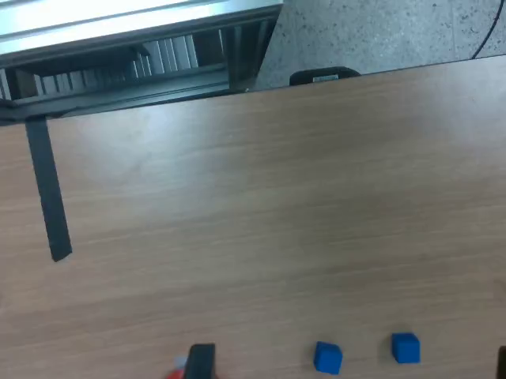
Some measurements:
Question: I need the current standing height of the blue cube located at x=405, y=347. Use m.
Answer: 0.025

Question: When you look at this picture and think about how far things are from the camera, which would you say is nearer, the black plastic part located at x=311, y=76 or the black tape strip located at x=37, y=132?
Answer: black tape strip

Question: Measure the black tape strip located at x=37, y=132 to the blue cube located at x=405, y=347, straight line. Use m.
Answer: 0.475

